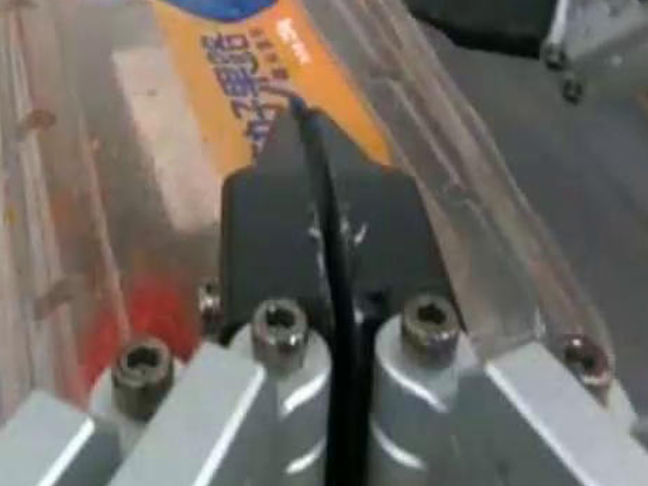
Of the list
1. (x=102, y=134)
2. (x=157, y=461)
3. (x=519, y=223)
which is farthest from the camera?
(x=519, y=223)

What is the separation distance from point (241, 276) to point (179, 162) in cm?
9.0

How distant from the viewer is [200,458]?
0.077 meters

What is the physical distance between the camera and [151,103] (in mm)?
199

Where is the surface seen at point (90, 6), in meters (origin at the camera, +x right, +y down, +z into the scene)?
(-0.076, -0.058, 0.214)

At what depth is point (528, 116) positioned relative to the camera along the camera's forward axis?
0.911ft

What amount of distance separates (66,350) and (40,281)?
1.5cm

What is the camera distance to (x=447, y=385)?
0.096m

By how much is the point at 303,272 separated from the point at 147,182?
0.088 meters

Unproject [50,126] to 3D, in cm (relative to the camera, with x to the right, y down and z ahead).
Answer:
(-7.5, -2.4, 17.8)

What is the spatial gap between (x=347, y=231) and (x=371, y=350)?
1.8 cm

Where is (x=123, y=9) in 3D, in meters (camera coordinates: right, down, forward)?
(-0.067, -0.058, 0.218)

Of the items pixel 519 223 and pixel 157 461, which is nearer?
pixel 157 461

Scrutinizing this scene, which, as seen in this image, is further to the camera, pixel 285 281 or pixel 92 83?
pixel 92 83

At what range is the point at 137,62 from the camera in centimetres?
20.8

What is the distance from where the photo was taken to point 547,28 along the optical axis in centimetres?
19.5

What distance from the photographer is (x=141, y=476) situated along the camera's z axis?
0.244 feet

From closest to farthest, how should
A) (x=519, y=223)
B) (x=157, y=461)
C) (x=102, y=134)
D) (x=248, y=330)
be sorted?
(x=157, y=461), (x=248, y=330), (x=102, y=134), (x=519, y=223)

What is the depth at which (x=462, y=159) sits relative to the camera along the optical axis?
0.792ft

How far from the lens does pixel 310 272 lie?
107 mm

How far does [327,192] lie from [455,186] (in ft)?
0.377

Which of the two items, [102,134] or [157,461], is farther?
[102,134]

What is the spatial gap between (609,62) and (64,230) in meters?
0.143
